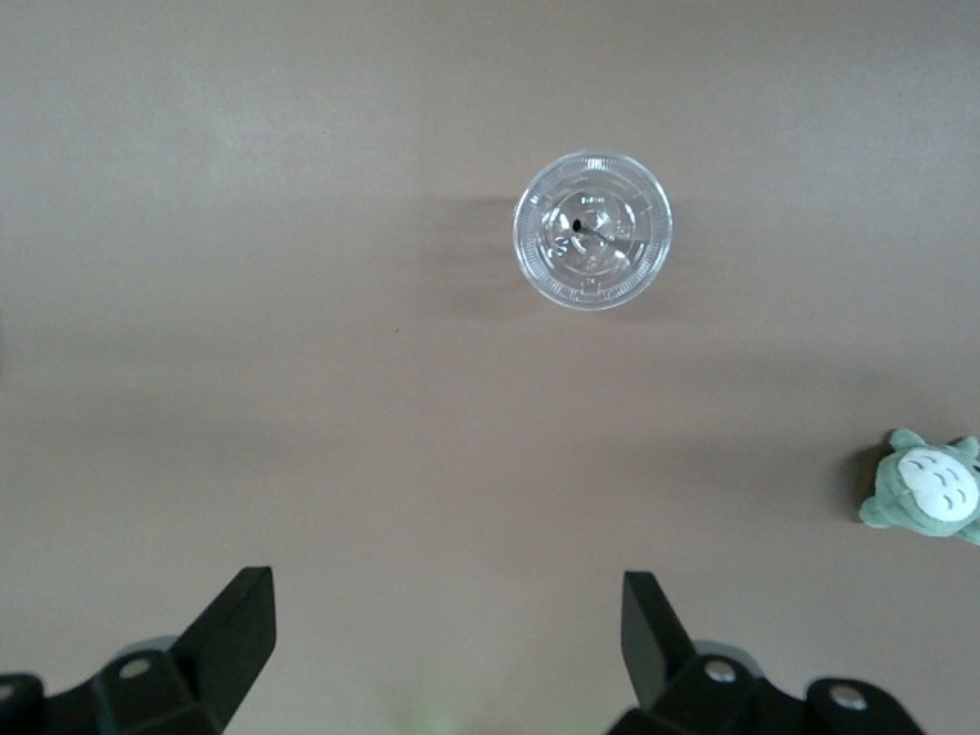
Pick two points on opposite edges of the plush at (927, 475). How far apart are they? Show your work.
Real size: about 7.3 cm
Endpoints: (918, 531), (932, 446)
Apparent size = sqrt((932 - 918)^2 + (531 - 446)^2) = 86 px
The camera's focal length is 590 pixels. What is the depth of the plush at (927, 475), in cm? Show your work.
Distance = focal length * real size / apparent size = 590 * 7.3 / 86 = 50.1 cm
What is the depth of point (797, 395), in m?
0.533
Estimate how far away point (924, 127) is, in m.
0.476
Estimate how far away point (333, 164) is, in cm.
50.5
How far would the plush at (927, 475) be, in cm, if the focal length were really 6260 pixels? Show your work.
Distance = focal length * real size / apparent size = 6260 * 7.3 / 86 = 531.4 cm
